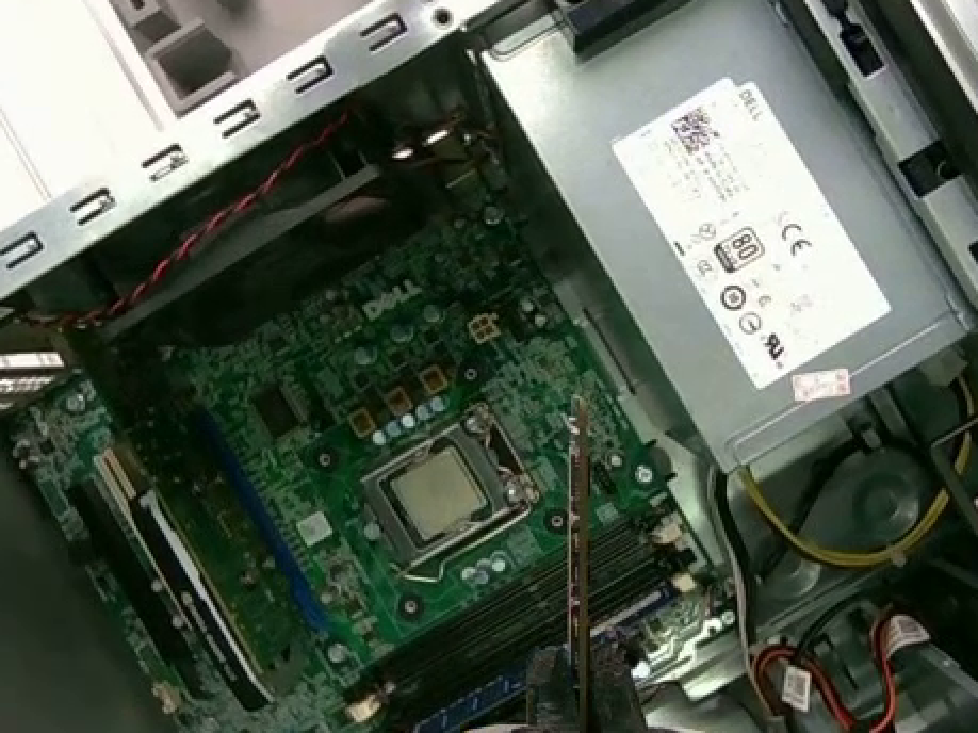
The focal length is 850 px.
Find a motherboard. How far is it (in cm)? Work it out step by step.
Location: (307, 510)
Edge pixels: (111, 608), (615, 399)
Size in pixels = √((615 - 111)² + (608 - 399)²) = 546 px
Real size ≈ 24.3 cm
Distance = focal length × real size / size in pixels = 850 × 24.3 / 546 = 37.8 cm
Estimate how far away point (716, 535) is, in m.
0.370
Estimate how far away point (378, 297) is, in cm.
37.3
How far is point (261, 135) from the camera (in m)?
0.216
